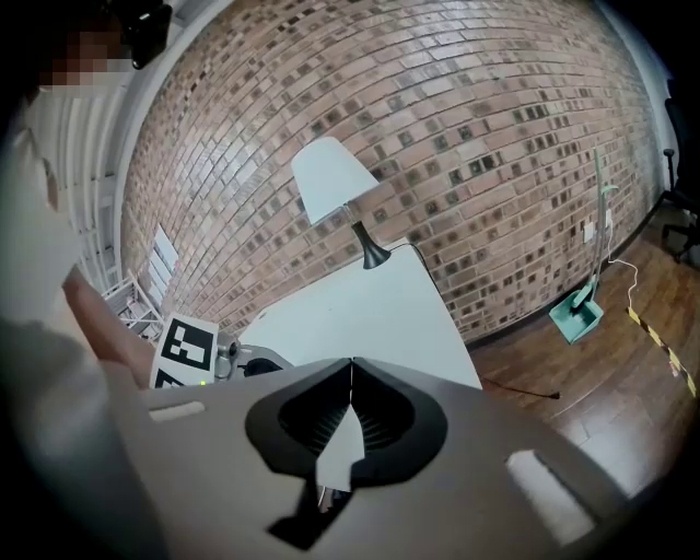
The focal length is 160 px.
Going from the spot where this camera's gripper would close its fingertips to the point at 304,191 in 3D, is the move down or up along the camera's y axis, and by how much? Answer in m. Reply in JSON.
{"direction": "up", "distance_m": 0.277}

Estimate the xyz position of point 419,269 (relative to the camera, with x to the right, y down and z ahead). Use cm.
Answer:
(14.2, -1.8, 33.4)

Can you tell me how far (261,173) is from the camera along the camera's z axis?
0.519 metres

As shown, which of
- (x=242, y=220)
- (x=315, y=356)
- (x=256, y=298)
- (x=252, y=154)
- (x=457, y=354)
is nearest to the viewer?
(x=457, y=354)

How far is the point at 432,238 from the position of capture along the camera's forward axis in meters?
0.550

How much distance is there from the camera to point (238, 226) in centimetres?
63.6

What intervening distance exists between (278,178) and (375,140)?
0.366 m

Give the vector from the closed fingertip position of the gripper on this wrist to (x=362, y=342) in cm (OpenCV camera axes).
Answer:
(2.3, 4.9, 14.2)

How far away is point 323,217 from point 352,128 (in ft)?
1.106

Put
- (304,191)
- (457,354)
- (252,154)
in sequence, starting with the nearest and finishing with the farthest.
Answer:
(457,354), (304,191), (252,154)

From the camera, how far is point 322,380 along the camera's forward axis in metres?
0.076

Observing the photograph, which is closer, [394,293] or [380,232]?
[394,293]

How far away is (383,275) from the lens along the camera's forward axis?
0.408 metres

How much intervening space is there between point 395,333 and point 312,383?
7.04 inches

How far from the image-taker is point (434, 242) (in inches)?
21.79

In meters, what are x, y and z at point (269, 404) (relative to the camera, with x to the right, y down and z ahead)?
(-0.033, 0.051, 0.053)

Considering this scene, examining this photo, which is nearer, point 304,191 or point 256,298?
point 304,191

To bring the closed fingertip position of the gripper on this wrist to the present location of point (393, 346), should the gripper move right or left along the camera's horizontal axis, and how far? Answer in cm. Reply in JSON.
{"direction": "right", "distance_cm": 6.2}

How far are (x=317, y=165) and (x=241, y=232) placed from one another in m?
0.524

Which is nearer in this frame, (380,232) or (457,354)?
(457,354)

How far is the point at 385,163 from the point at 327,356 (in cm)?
55.8

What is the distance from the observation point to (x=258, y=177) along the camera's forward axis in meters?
0.529

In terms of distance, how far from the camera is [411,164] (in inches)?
17.70

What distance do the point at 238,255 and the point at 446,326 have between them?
0.866m

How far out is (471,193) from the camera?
0.451 metres

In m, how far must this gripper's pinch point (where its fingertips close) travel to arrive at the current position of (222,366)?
0.159

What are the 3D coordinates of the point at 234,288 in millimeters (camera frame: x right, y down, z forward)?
(-665, 58, 815)
